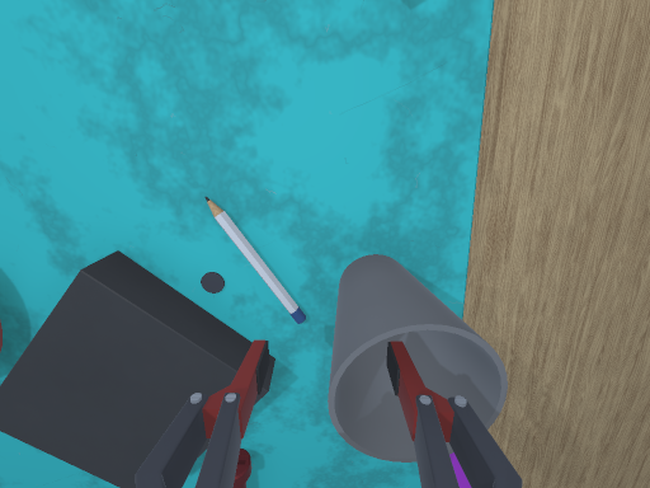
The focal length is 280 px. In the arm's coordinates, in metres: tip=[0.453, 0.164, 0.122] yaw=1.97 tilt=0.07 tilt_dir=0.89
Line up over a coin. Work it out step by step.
Coin: at (212, 282)
Going straight down, the gripper lands at: (325, 290)
Error right in the image ≈ -0.094 m
Error up in the image ≈ 0.008 m
Image right, in the arm's axes = (cos(yaw), sin(yaw)) = (cos(1.97), sin(1.97)) = (-0.389, 0.921)
Image up, in the arm's axes = (-sin(yaw), cos(yaw)) = (-0.921, -0.389)
Move = error right × image right + error up × image up = -0.094 × (-0.389, 0.921) + 0.008 × (-0.921, -0.389) = (0.029, -0.090) m
Target = tip + move = (0.453, 0.164) + (0.029, -0.090) = (0.482, 0.074) m
Distance to move = √(0.029² + (-0.090)²) = 0.095 m
Already lined up (within 0.02 m)? 0.095 ≥ 0.02, so no
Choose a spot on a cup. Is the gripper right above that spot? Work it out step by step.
Cup: at (434, 355)
Going straight down, the gripper lands at: (325, 290)
Error right in the image ≈ 0.070 m
Error up in the image ≈ -0.013 m
Image right, in the arm's axes = (cos(yaw), sin(yaw)) = (cos(1.97), sin(1.97)) = (-0.389, 0.921)
Image up, in the arm's axes = (-sin(yaw), cos(yaw)) = (-0.921, -0.389)
Move = error right × image right + error up × image up = 0.070 × (-0.389, 0.921) + (-0.013) × (-0.921, -0.389) = (-0.015, 0.070) m
Target = tip + move = (0.453, 0.164) + (-0.015, 0.070) = (0.438, 0.234) m
Distance to move = √((-0.015)² + 0.070²) = 0.072 m
Lined up (within 0.02 m)? 0.072 ≥ 0.02, so no
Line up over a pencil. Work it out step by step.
Pencil: at (257, 262)
Going straight down, the gripper lands at: (325, 290)
Error right in the image ≈ -0.054 m
Error up in the image ≈ 0.029 m
Image right, in the arm's axes = (cos(yaw), sin(yaw)) = (cos(1.97), sin(1.97)) = (-0.389, 0.921)
Image up, in the arm's axes = (-sin(yaw), cos(yaw)) = (-0.921, -0.389)
Move = error right × image right + error up × image up = -0.054 × (-0.389, 0.921) + 0.029 × (-0.921, -0.389) = (-0.006, -0.061) m
Target = tip + move = (0.453, 0.164) + (-0.006, -0.061) = (0.447, 0.103) m
Distance to move = √((-0.006)² + (-0.061)²) = 0.061 m
Already lined up (within 0.02 m)? 0.061 ≥ 0.02, so no
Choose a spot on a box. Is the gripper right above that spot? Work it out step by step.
Box: at (117, 370)
Going straight down, the gripper lands at: (325, 290)
Error right in the image ≈ -0.161 m
Error up in the image ≈ -0.046 m
Image right, in the arm's axes = (cos(yaw), sin(yaw)) = (cos(1.97), sin(1.97)) = (-0.389, 0.921)
Image up, in the arm's axes = (-sin(yaw), cos(yaw)) = (-0.921, -0.389)
Move = error right × image right + error up × image up = -0.161 × (-0.389, 0.921) + (-0.046) × (-0.921, -0.389) = (0.105, -0.130) m
Target = tip + move = (0.453, 0.164) + (0.105, -0.130) = (0.558, 0.034) m
Distance to move = √(0.105² + (-0.130)²) = 0.167 m
Lined up (within 0.02 m)? 0.167 ≥ 0.02, so no
